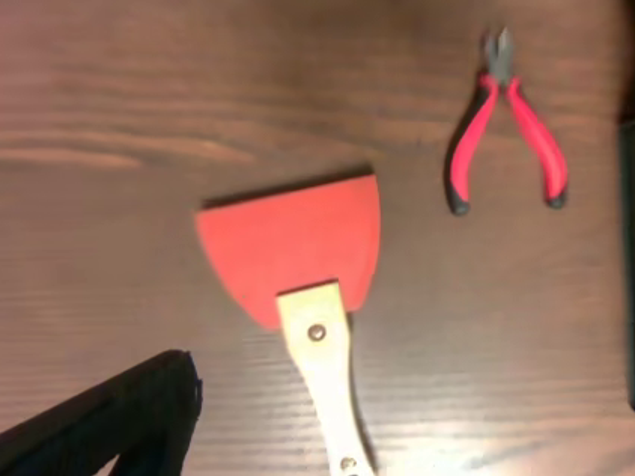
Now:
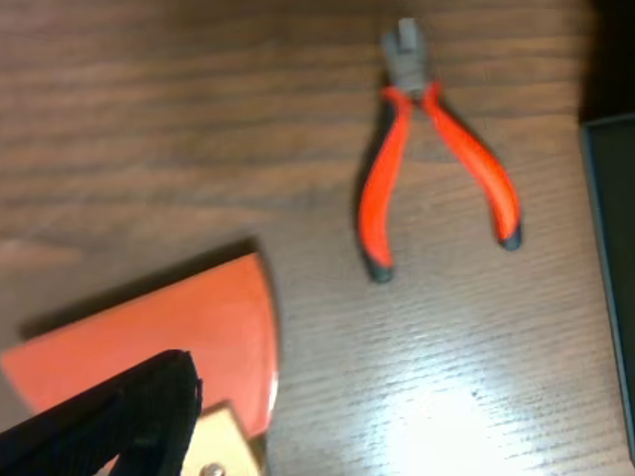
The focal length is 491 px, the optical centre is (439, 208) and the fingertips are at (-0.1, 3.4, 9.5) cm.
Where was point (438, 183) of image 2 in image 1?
[507, 152]
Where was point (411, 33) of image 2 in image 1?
[504, 41]
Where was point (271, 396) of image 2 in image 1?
[368, 282]
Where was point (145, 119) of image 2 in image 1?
[314, 74]
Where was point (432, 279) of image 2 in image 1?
[494, 222]
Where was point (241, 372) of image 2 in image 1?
[351, 259]
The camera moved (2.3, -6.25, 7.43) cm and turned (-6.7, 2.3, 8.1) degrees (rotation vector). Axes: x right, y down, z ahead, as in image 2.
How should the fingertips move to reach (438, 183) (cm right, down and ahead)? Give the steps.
Same point in image 1: (507, 152)
Lens distortion: small
With the camera's turn undone = (507, 152) rotated by (6.7, -2.3, -8.1) degrees = (476, 85)
Disparity in y = 85 − 183 = -98 px
Pixels from centre = 85 − 208 = -123 px
Depth = (focal length × move down − pixels from centre × move ahead) ÷ disparity = (491 × (-6.25) − (-123) × 7.43) ÷ (-98) = (-3068.75 − (-913.89)) ÷ (-98) = -2154.86 ÷ (-98) = 22.0 cm
Right of the camera = (x − centre x) × depth ÷ focal length = (438 − 439) × 22.0 ÷ 491 = 0.0 cm
Down from the camera = (y − centre y) × depth ÷ focal length = (183 − 208) × 22.0 ÷ 491 = -1.1 cm
Offset = (right, down, depth) − fingertips = (0.0, -1.1, 22.0) − (-0.1, 3.4, 9.5) = (0.1, -4.5, 12.5) cm
Between the fingers? no
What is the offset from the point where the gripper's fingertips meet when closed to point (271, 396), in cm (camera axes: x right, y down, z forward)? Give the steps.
Same point in image 1: (368, 282)
Lens distortion: small
With the camera's turn undone = (368, 282) rotated by (6.7, -2.3, -8.1) degrees = (356, 235)
Disparity in y = 235 − 396 = -161 px
Pixels from centre = 235 − 208 = 27 px
Depth = (focal length × move down − pixels from centre × move ahead) ÷ disparity = (491 × (-6.25) − 27 × 7.43) ÷ (-161) = (-3068.75 − 200.61) ÷ (-161) = -3269.36 ÷ (-161) = 20.3 cm
Right of the camera = (x − centre x) × depth ÷ focal length = (271 − 439) × 20.3 ÷ 491 = -6.9 cm
Down from the camera = (y − centre y) × depth ÷ focal length = (396 − 208) × 20.3 ÷ 491 = 7.8 cm
Offset = (right, down, depth) − fingertips = (-6.9, 7.8, 20.3) − (-0.1, 3.4, 9.5) = (-6.8, 4.4, 10.8) cm
Between the fingers? no
